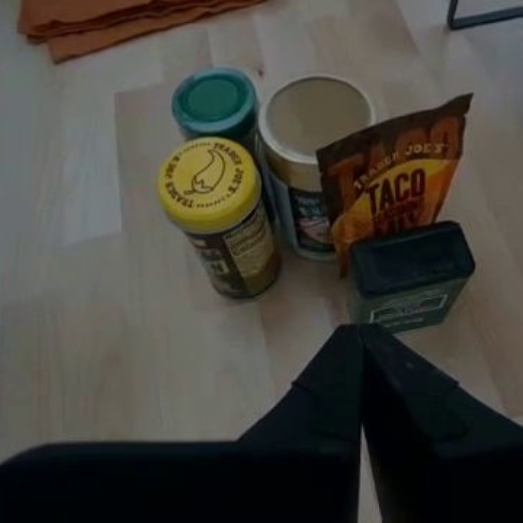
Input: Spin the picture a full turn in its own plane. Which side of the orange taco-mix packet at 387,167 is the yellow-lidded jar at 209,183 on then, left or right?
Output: left
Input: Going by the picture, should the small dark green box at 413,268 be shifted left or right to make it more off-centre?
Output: right
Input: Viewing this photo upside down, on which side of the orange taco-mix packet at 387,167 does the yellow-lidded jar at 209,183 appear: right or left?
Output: right
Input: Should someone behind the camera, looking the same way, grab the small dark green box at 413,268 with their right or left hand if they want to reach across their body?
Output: left
